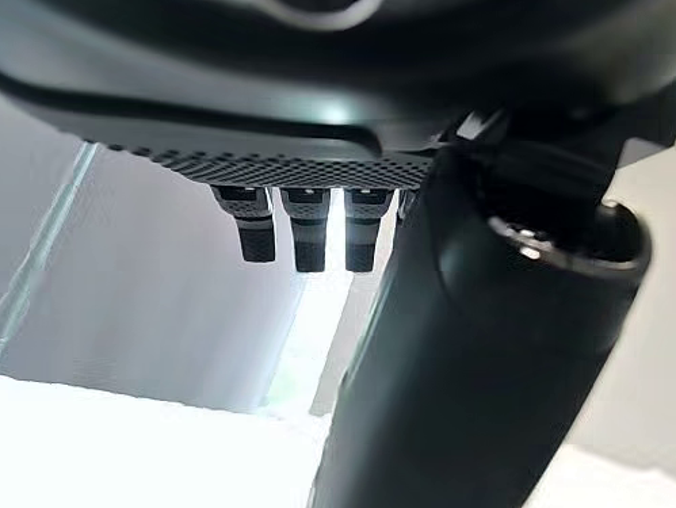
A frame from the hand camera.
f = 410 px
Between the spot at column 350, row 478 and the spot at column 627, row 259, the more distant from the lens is the spot at column 350, row 478.
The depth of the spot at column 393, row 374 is 0.079 m.
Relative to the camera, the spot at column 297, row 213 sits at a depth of 0.161 m.
